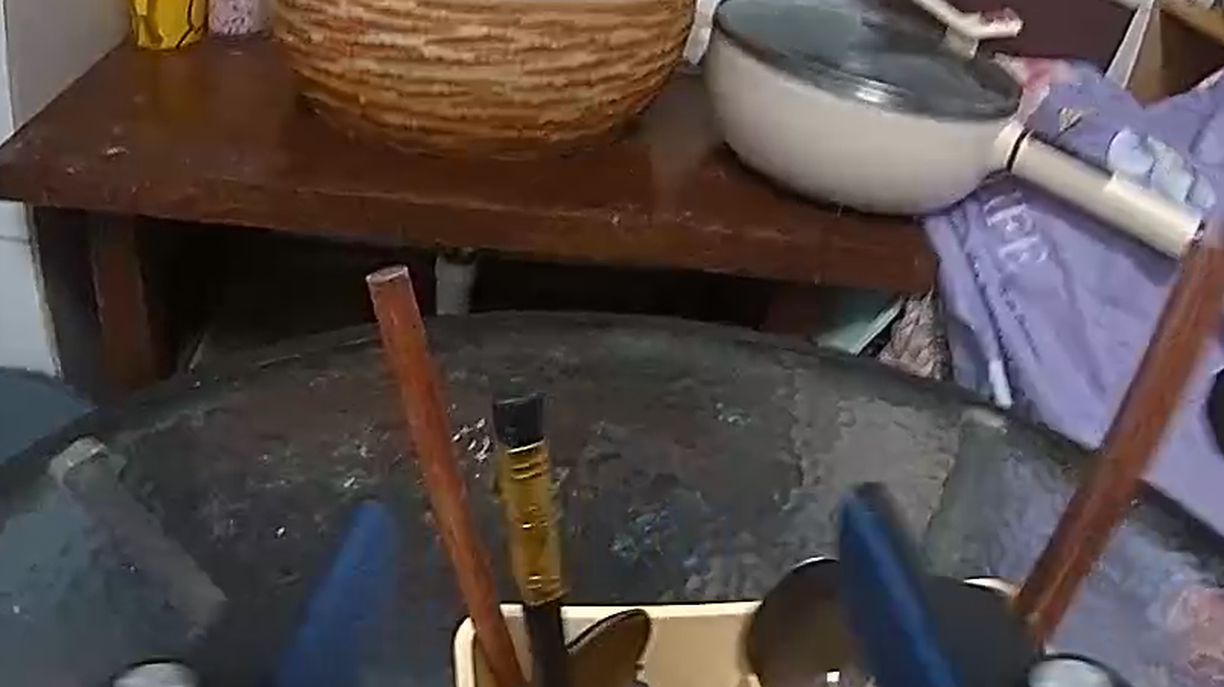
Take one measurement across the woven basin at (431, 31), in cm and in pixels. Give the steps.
Physical size: about 34.2 cm
Edge pixels: (271, 22), (682, 46)
Size in pixels = sqrt((682 - 271)^2 + (46 - 22)^2) = 412 px
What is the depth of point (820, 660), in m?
0.208
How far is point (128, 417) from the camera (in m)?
0.434
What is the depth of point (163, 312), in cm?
78.8
